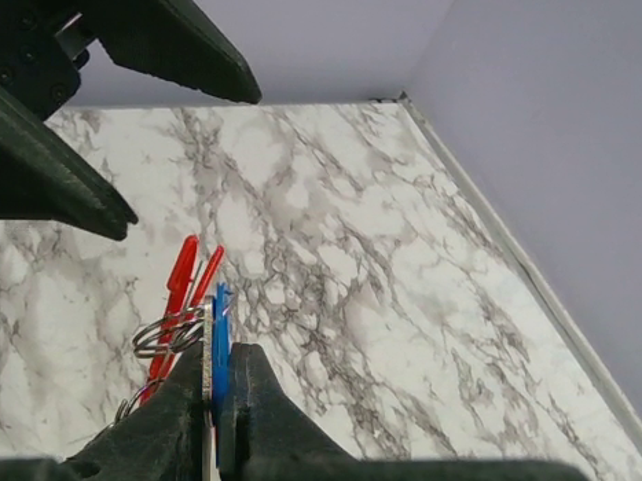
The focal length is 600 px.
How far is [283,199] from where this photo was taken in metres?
0.719

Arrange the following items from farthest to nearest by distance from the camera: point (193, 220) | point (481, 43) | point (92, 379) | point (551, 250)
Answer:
point (481, 43) → point (551, 250) → point (193, 220) → point (92, 379)

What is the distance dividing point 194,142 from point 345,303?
269mm

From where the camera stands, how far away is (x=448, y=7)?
897 mm

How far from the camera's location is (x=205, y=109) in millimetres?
768

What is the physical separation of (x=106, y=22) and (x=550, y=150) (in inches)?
28.20

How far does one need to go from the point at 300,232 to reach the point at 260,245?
0.187ft

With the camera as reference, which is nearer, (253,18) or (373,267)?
(373,267)

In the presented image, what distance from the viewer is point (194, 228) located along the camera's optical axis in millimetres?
638

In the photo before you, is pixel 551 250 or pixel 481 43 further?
pixel 481 43

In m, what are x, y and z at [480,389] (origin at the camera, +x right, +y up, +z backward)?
(0.169, -0.160, -0.651)

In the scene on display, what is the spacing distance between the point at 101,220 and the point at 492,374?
614 millimetres

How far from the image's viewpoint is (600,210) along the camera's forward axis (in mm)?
746

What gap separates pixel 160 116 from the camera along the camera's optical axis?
0.728 meters

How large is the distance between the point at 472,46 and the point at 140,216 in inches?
21.01

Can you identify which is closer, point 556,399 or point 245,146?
point 556,399

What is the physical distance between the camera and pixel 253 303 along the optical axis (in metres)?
0.608

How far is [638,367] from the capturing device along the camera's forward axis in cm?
72.4

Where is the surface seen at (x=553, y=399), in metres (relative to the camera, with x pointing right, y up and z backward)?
(0.256, -0.177, -0.683)

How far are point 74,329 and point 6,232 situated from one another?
125mm

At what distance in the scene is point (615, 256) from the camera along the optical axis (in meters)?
0.735

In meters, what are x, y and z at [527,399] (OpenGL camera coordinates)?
(0.223, -0.174, -0.667)

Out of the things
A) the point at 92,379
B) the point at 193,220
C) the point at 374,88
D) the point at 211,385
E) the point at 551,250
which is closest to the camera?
the point at 211,385
